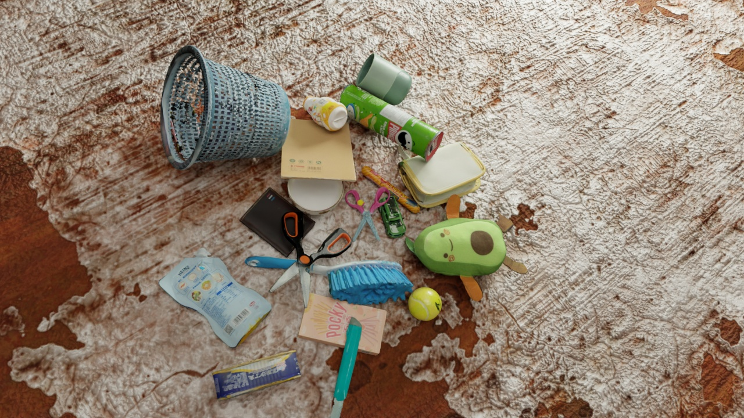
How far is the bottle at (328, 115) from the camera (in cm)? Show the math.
Edge pixels: (304, 101), (346, 122)
True size ≈ 10.2 cm
Size in pixels = √((346 - 304)² + (122 - 101)²) = 47 px
Focal length ≈ 530 px
Distance from the camera = focal length × true size / size in pixels = 530 × 10.2 / 47 = 115.0 cm
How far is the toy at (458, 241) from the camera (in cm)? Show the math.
Edge pixels: (452, 195), (525, 273)
True size ≈ 21.9 cm
Size in pixels = √((525 - 452)² + (273 - 195)²) = 107 px
Distance from the camera = focal length × true size / size in pixels = 530 × 21.9 / 107 = 108.5 cm
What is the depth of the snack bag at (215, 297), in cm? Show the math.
Edge pixels: (178, 264), (253, 329)
True size ≈ 18.5 cm
Size in pixels = √((253 - 178)² + (329 - 264)²) = 99 px
Distance from the camera = focal length × true size / size in pixels = 530 × 18.5 / 99 = 99.0 cm
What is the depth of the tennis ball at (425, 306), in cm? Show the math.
Edge pixels: (425, 286), (425, 321)
True size ≈ 6.7 cm
Size in pixels = 321 - 286 = 35 px
Distance from the camera = focal length × true size / size in pixels = 530 × 6.7 / 35 = 101.5 cm
